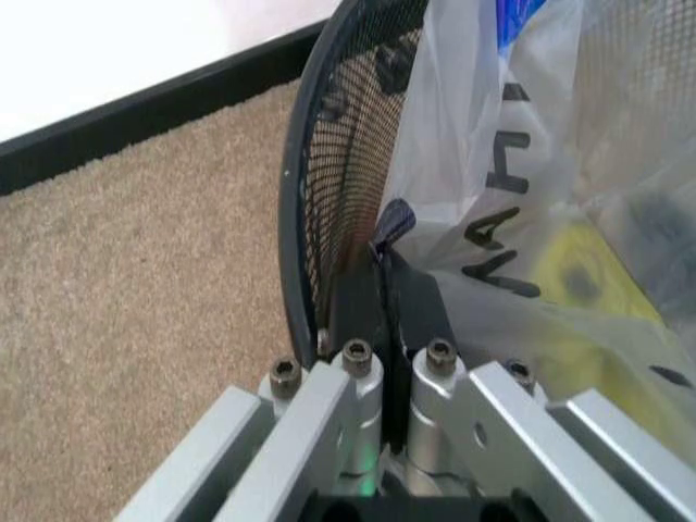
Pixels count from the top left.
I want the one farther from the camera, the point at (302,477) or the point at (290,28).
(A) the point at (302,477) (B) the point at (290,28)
B
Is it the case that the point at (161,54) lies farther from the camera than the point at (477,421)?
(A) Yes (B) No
A
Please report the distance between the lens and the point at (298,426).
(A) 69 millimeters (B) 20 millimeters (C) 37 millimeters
A
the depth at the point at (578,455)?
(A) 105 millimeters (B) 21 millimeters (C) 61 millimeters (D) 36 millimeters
C
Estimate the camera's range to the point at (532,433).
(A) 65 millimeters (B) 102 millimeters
A
